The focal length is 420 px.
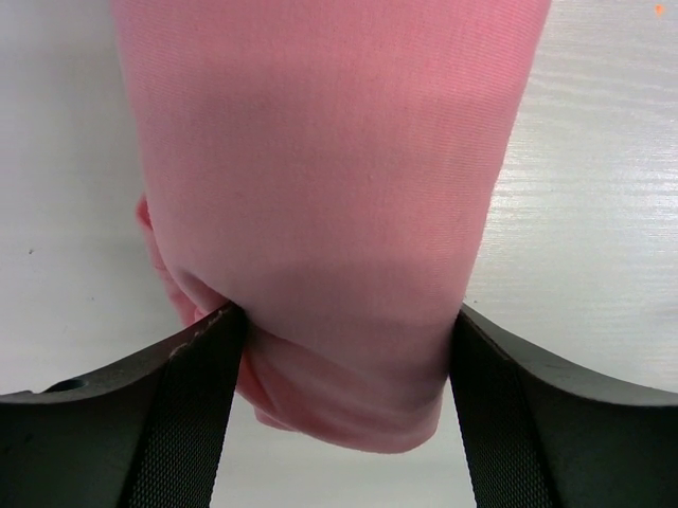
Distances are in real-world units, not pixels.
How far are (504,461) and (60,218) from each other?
16.0 cm

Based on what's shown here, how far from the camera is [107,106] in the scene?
0.133 metres

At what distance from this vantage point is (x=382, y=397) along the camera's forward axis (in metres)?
0.128

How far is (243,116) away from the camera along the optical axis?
94 millimetres

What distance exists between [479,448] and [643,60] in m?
0.132

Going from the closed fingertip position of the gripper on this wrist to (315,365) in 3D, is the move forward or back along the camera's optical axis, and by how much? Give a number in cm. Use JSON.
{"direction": "back", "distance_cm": 2.3}

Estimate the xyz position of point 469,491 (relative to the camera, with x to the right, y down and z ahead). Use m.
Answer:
(0.064, 0.122, 0.212)

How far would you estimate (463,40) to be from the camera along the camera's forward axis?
0.085 meters

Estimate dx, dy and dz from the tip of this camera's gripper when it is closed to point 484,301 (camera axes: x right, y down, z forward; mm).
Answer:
(58, 0, 18)

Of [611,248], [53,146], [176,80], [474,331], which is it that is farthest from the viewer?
[611,248]

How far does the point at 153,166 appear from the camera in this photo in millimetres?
108

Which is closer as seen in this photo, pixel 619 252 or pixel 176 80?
pixel 176 80

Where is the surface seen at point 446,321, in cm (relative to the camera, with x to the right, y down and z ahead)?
(2.9, 1.9, 11.8)

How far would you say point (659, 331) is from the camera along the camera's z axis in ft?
0.577

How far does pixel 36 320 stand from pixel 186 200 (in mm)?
106

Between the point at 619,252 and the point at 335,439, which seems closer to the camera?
the point at 335,439

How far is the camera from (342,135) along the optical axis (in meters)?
0.093

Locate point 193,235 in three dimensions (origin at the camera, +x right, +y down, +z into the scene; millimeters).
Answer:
(-42, -6, 114)

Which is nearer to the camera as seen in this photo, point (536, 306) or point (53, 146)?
point (53, 146)

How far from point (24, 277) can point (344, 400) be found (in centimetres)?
13.0

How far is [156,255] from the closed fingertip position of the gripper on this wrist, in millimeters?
70

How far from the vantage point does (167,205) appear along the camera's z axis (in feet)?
0.368

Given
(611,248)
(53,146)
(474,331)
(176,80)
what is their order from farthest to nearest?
(611,248), (53,146), (474,331), (176,80)

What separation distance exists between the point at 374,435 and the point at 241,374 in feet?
0.161

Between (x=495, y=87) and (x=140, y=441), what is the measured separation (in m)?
0.102

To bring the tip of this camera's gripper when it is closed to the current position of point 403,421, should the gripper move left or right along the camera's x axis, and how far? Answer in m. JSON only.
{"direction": "right", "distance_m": 0.020}

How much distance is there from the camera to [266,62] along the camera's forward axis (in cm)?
8.8
